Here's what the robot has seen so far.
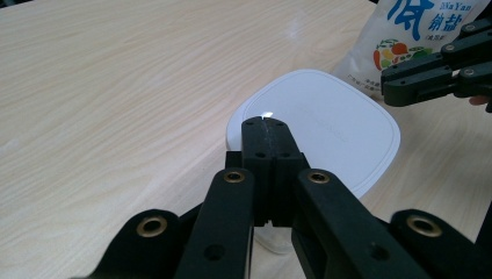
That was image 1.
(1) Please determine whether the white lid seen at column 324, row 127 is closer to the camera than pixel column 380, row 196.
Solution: Yes.
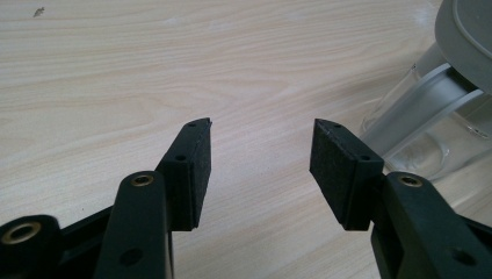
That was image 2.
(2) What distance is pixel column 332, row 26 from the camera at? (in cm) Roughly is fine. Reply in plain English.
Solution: Pixel column 332, row 26 sits 31 cm from the camera.
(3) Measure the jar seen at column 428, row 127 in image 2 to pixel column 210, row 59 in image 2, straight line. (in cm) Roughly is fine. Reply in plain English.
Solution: Straight-line distance, the jar seen at column 428, row 127 in image 2 to pixel column 210, row 59 in image 2: 18 cm.
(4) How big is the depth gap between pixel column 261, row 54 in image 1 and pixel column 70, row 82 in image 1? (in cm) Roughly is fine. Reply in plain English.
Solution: Measured from the camera, pixel column 261, row 54 in image 1 sits behind pixel column 70, row 82 in image 1 by 6 cm.
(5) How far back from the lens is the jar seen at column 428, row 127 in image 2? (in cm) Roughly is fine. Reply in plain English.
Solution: Seen from the camera, the jar seen at column 428, row 127 in image 2 lies at a depth of 14 cm.
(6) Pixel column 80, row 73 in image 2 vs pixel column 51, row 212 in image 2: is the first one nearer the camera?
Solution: No.
